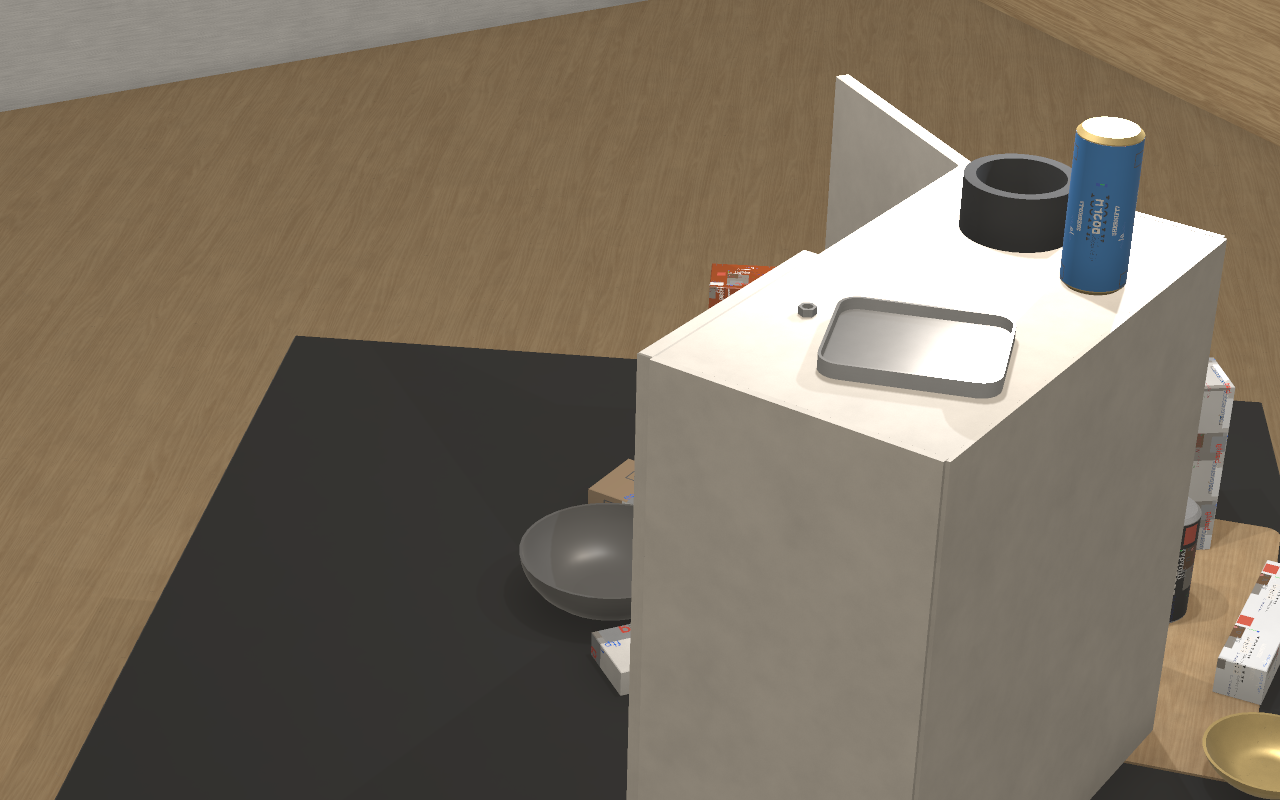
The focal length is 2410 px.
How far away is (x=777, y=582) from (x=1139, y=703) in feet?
1.781

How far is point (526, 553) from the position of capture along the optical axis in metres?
2.432

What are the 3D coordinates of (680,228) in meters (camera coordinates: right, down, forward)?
(0.082, -0.347, 4.875)

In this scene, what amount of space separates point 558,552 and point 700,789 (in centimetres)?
56.7

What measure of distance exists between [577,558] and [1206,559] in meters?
0.659

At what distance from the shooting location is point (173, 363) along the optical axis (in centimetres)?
431.3

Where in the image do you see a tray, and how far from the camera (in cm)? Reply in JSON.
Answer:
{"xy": [917, 347], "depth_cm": 182.1}

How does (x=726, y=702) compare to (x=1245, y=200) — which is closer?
(x=726, y=702)

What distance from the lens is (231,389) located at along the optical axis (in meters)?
4.231

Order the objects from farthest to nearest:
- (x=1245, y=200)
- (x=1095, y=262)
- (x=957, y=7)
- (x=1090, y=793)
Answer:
(x=957, y=7) → (x=1245, y=200) → (x=1090, y=793) → (x=1095, y=262)

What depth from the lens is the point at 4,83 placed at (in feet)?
17.459

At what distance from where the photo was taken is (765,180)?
5.100 metres

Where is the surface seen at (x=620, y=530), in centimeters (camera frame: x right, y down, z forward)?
(-2.0, 13.5, 249.7)

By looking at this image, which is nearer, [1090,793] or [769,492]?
[769,492]

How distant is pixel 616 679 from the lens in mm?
2291

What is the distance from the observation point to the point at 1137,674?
2.167 meters

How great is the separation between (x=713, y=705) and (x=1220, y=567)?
2.697 ft

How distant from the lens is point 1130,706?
2.178 meters
